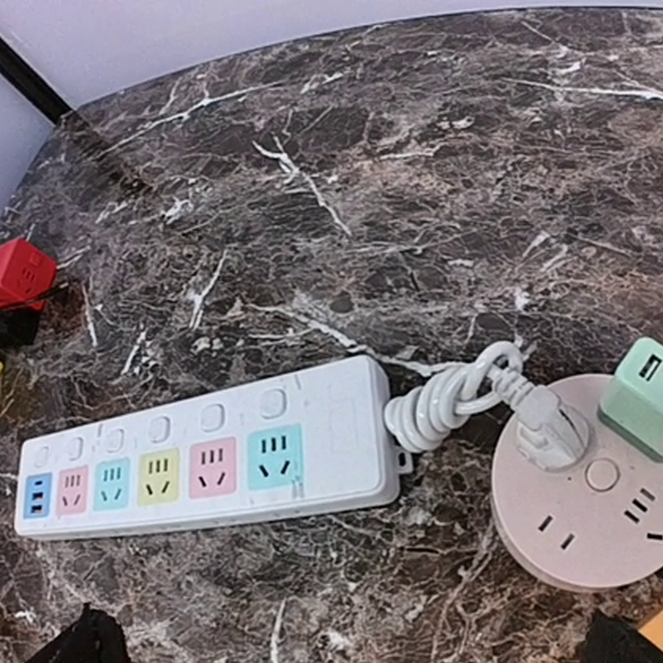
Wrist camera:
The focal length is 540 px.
### From the round socket, is the gripper toward the left or right edge of the image?
left

### Hey, if I nudge the gripper 7 centimetres forward, are the fingertips going to end up past the green charger? Yes or no?
No

### hey, in this photo is the round socket on the left or right side of the white power strip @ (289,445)?
right

### Relative to the round socket @ (597,524), where is the green charger @ (657,398) along the camera's left/right, up/down and forward/back axes? (Unit: cm) Count right and up and forward as positive.
(1.1, 5.5, -2.7)

### Is the green charger closer to the camera or farther from it than the white power strip?
closer

